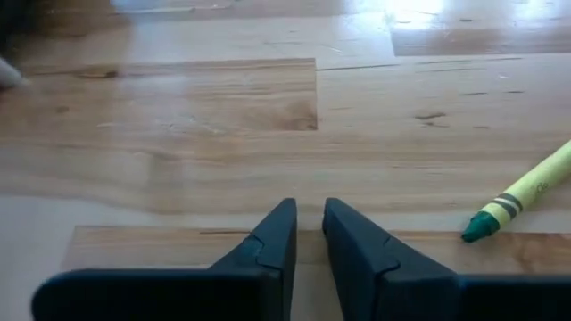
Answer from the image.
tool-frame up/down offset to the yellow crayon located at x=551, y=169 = up: 0.018 m
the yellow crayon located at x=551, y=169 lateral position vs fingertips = right: 0.084 m
